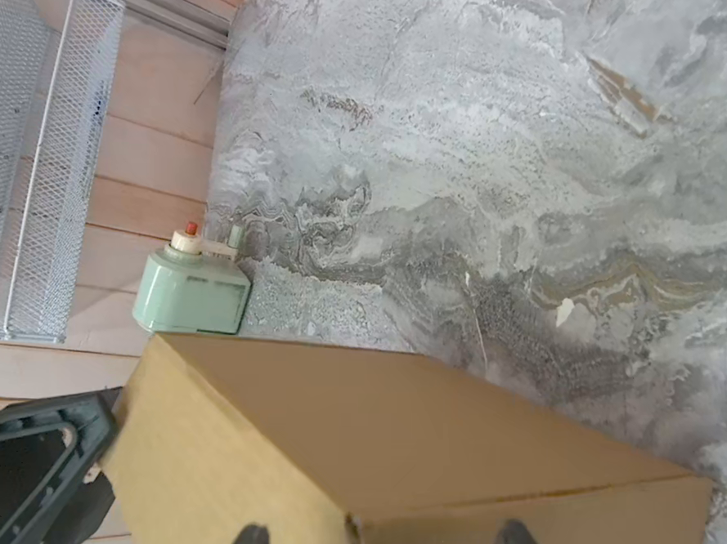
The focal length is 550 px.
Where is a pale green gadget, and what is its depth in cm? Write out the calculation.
Location: (193, 294)
Edge pixels: (142, 278), (250, 279)
Size in the image = sqrt((250 - 142)**2 + (279 - 278)**2) = 108 px
Actual size ~ 8.9 cm
Depth = focal length * actual size / size in the image = 550 * 8.9 / 108 = 45.3 cm
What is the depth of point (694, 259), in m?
0.207
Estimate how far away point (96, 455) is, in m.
0.205
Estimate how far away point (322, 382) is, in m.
0.203
